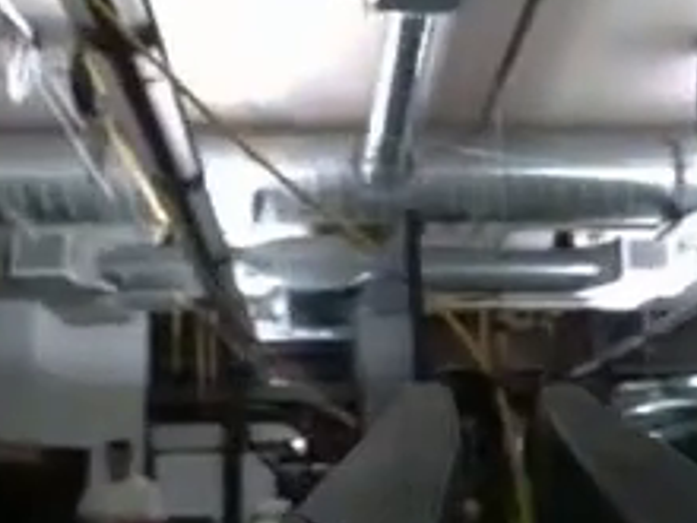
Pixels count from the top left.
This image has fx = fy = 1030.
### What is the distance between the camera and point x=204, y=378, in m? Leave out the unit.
5.377

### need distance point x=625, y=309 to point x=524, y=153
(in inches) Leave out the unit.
49.8

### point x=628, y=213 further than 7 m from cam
nope

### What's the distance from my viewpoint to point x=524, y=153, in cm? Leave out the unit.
486.1

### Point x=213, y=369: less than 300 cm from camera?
nope

